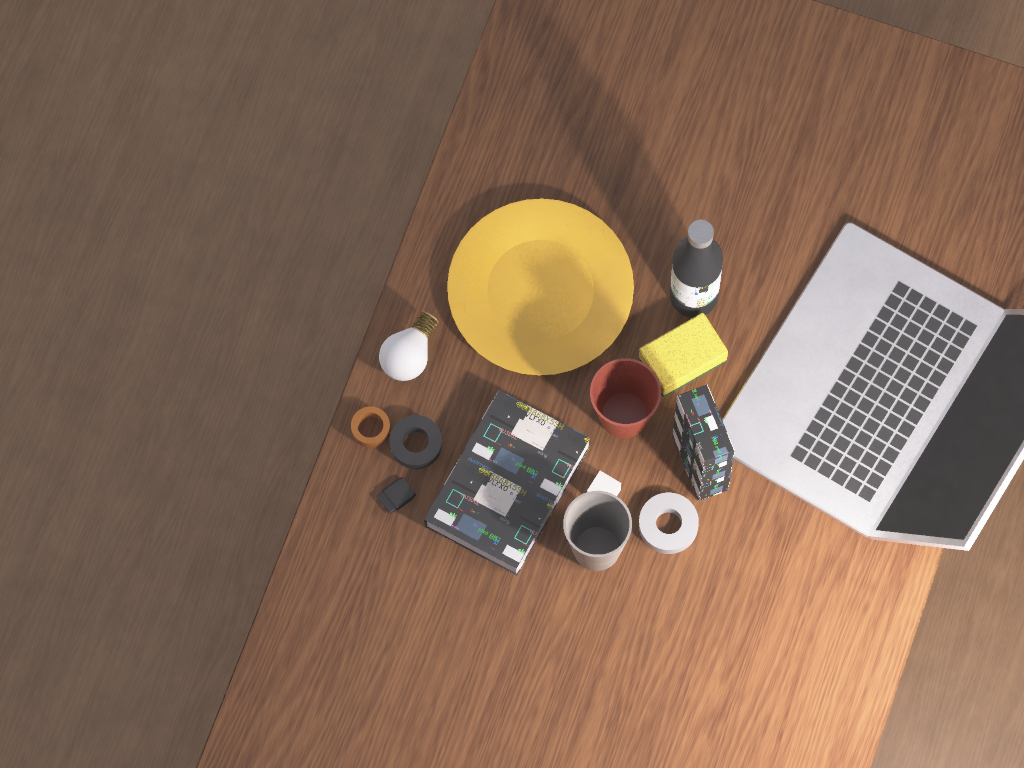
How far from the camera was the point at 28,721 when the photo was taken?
4.767 metres

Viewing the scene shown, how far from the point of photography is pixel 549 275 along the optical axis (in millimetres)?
4275

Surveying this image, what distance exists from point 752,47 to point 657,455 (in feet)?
1.805

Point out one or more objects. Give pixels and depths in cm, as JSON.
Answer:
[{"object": "book", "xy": [507, 482], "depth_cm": 416.5}, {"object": "bottle", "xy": [696, 271], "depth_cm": 411.4}]

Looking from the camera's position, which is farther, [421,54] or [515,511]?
[421,54]

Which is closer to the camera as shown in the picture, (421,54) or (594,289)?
(594,289)

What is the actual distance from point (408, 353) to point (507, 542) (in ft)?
0.857

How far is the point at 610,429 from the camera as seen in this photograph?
13.707 feet

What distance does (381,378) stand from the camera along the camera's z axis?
4.244 m

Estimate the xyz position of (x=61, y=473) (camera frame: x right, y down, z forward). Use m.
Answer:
(-0.635, 0.126, 4.872)

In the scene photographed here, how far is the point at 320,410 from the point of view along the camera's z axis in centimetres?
489.3

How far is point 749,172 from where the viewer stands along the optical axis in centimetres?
431.6

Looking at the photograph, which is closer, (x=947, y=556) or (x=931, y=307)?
(x=931, y=307)

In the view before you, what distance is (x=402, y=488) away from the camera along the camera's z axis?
4192 mm

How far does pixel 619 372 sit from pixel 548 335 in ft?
0.406

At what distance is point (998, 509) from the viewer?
15.865 ft

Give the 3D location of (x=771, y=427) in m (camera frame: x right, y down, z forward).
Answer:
(0.316, 0.053, 4.205)

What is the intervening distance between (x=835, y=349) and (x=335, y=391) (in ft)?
3.055
